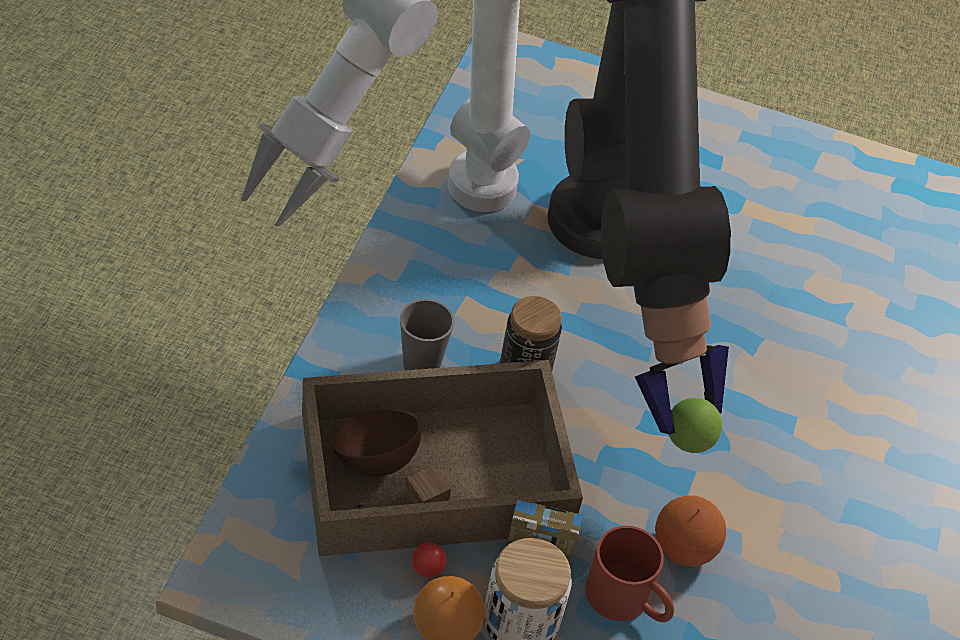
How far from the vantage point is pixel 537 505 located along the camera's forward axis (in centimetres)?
172.1

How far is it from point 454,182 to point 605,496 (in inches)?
20.30

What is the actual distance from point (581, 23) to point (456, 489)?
2.057 metres

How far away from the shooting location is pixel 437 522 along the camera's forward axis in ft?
5.702

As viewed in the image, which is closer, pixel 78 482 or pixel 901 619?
pixel 901 619

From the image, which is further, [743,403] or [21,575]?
[21,575]

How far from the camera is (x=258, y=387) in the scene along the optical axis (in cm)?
287.7

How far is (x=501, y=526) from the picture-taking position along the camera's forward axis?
1.769 m

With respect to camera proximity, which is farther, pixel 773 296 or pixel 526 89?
pixel 526 89

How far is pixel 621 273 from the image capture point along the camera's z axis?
5.485 ft

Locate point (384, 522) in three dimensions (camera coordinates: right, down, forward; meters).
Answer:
(-0.107, 0.227, 1.719)

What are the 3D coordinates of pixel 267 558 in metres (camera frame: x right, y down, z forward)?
(-0.242, 0.271, 1.743)

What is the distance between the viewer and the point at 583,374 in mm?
1960

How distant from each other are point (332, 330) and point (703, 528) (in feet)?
1.781

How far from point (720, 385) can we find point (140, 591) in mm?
1238

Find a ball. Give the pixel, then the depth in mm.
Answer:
(429, 560), 1721 mm

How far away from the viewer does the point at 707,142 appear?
2.260 meters

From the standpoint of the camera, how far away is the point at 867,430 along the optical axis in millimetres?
1949
